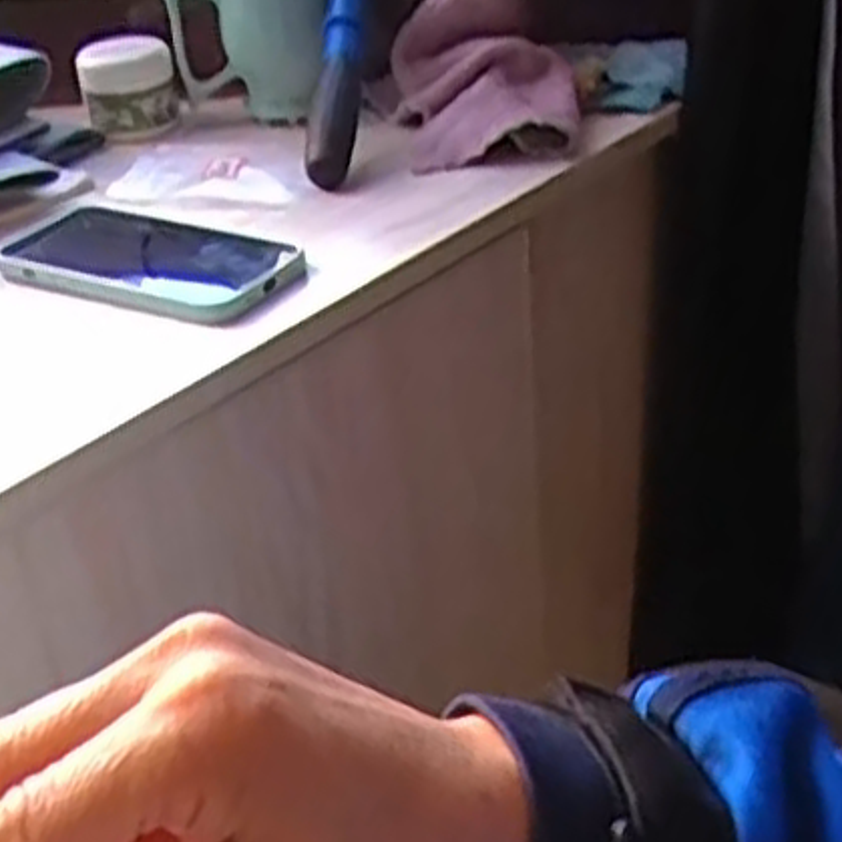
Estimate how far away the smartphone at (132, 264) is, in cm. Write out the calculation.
Edges: (18, 237), (280, 291)
True size across the line of sight ≈ 14.1 cm
Apparent size = √((280 - 18)² + (291 - 237)²) = 268 px
Focal length ≈ 1290 px
Depth = focal length × true size / apparent size = 1290 × 14.1 / 268 = 67.9 cm
